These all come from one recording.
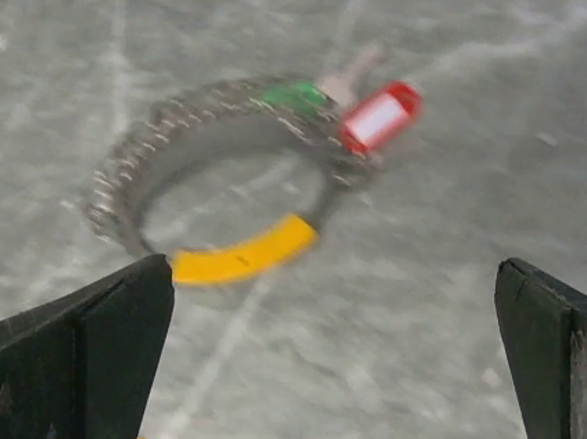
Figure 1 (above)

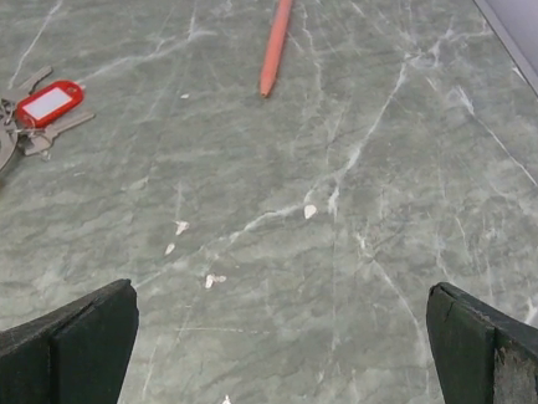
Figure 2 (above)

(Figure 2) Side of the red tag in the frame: left.
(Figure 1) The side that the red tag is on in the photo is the right.
